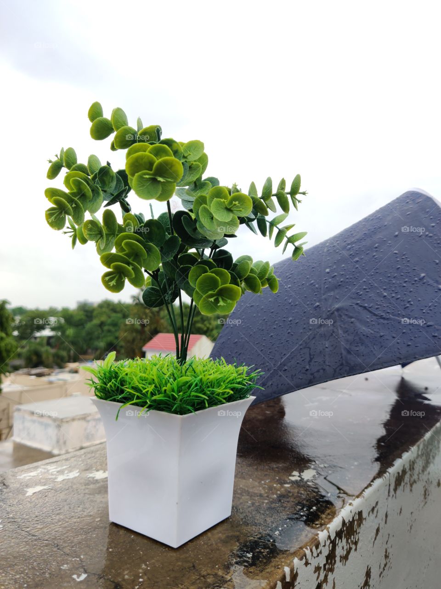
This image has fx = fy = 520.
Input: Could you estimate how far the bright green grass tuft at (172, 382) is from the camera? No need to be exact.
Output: I'd say 34 centimeters.
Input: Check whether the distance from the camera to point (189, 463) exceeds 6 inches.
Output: Yes
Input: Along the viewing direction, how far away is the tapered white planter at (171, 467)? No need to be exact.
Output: I'd say 34 centimeters.
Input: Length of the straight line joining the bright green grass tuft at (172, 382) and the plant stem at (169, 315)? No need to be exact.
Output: Roughly 6 centimeters.
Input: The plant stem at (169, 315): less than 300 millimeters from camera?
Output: No
